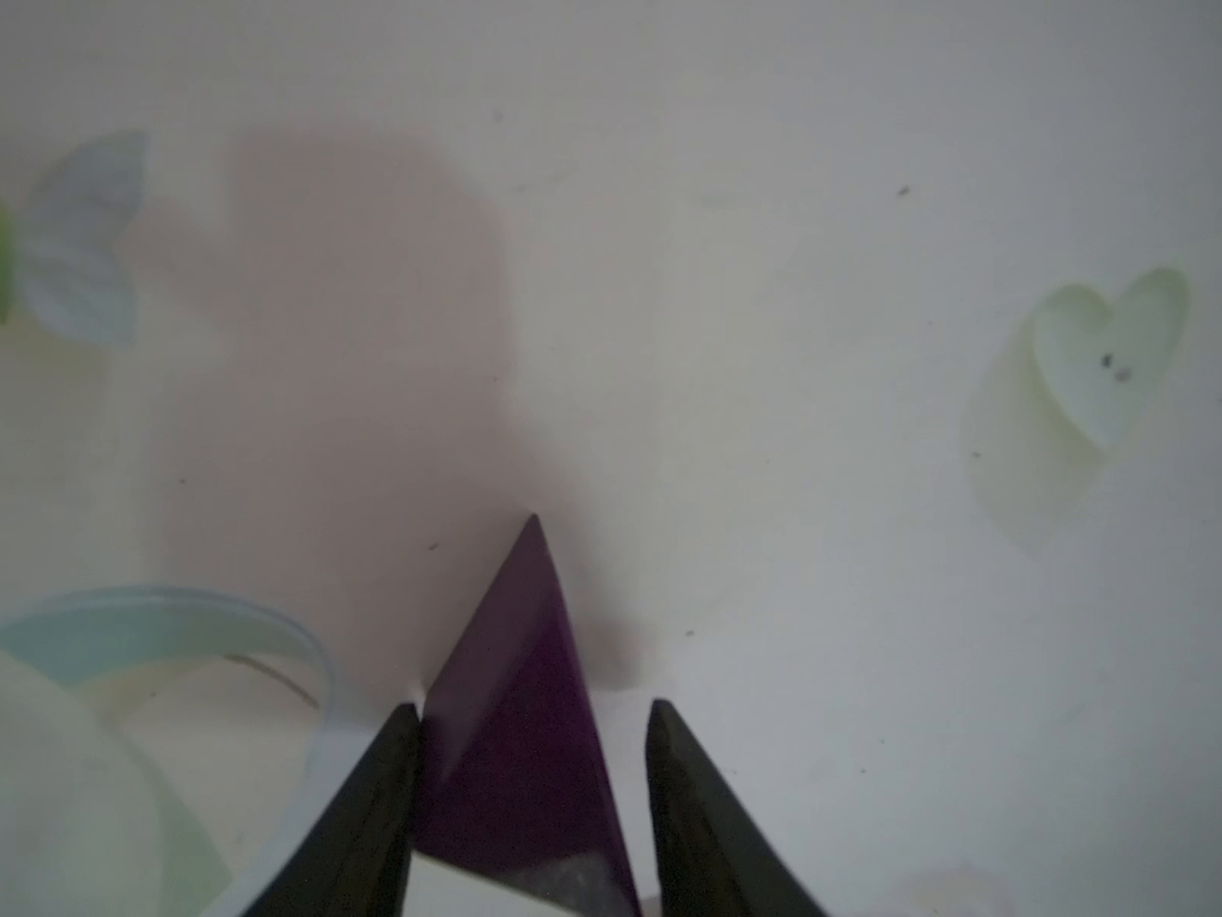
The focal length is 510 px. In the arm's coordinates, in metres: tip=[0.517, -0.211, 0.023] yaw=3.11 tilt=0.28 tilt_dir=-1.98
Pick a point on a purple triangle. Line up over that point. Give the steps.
Purple triangle: pixel (516, 804)
Spot straight below the gripper: (538, 734)
Offset right in the picture ≈ -0.005 m
Offset up in the picture ≈ 0.000 m
Picture right, in the arm's axes = (cos(yaw), sin(yaw)) = (cos(3.11), sin(3.11)) = (-1.000, 0.032)
Picture up, in the arm's axes = (-sin(yaw), cos(yaw)) = (-0.032, -1.000)
Move = offset right × picture right + offset up × picture up = -0.005 × (-1.000, 0.032) + 0.000 × (-0.032, -1.000) = (0.005, 0.000) m
Goal = tip + move = (0.517, -0.211) + (0.005, 0.000) = (0.522, -0.211) m
Distance to move = √(0.005² + 0.000²) = 0.005 m
Lined up before moving (within 0.02 m)? 0.005 < 0.02, so yes
